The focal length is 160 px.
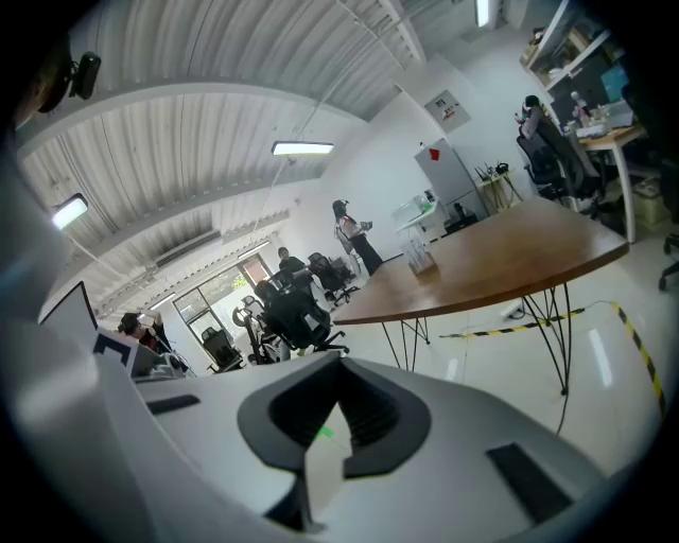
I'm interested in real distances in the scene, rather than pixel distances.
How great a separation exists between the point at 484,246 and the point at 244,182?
3.36 meters

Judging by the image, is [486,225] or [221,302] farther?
[221,302]

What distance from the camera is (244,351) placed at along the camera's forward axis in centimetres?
373.6

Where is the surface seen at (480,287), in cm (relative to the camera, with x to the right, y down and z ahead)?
(36.0, 4.6, 33.4)

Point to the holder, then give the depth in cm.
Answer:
(421, 259), 62.6 cm

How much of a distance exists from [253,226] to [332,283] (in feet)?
10.10

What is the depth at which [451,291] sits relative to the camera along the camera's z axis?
1.335 ft

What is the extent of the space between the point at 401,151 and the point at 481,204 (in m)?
1.65

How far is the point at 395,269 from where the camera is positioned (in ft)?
2.89

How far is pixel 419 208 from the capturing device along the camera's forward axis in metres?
1.94

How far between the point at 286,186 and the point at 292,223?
6.650 ft

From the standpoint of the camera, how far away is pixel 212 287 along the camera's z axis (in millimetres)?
4516

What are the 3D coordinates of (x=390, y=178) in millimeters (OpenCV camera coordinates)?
(995, -1772, 2792)

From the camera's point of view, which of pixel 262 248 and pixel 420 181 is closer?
pixel 420 181

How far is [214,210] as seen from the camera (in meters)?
2.53

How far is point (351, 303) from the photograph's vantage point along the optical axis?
816 mm

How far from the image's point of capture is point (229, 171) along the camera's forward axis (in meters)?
1.97

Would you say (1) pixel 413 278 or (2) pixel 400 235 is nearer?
(1) pixel 413 278
